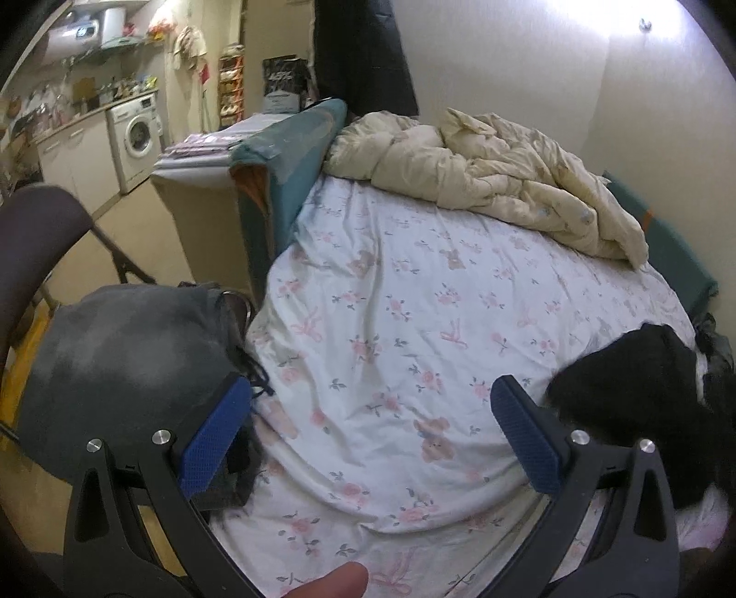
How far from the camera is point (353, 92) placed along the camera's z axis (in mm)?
935

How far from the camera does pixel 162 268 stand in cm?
112.9

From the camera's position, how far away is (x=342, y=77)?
2.924 feet

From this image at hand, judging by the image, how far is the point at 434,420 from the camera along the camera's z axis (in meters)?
0.330

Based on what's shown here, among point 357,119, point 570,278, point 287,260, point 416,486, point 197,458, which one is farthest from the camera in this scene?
point 357,119

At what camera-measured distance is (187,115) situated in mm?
2035

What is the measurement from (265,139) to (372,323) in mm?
328

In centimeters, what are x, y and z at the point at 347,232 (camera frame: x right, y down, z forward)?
(-4.3, -12.9, 56.0)

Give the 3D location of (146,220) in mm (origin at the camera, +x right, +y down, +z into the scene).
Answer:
(-1498, -513, 1412)

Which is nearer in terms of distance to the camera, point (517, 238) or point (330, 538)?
point (330, 538)

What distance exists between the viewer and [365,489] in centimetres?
25.4

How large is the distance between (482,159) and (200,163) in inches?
31.52

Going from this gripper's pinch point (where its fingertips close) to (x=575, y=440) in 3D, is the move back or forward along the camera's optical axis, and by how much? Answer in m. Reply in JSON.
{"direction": "back", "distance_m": 0.071}

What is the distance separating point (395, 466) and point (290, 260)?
1.168ft

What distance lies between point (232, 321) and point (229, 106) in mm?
3554

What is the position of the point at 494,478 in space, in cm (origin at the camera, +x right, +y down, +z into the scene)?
(15.5, 22.6, 27.4)

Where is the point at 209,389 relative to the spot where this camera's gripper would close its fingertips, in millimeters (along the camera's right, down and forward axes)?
(-139, 47, 78)

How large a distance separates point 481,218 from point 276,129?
58.9 cm

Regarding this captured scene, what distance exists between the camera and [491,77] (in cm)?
108.6

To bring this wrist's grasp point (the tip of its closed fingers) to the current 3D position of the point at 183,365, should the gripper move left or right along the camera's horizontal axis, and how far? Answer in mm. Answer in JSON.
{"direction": "left", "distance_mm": 181}

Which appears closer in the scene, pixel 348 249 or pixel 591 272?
pixel 348 249

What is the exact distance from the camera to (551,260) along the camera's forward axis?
64.0cm

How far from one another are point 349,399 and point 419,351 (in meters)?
0.130

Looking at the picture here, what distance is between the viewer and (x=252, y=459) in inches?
9.22

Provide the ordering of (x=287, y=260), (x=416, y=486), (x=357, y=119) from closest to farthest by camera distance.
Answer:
(x=416, y=486) < (x=287, y=260) < (x=357, y=119)

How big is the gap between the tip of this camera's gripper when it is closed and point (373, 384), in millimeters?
235

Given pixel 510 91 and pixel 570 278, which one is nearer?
pixel 570 278
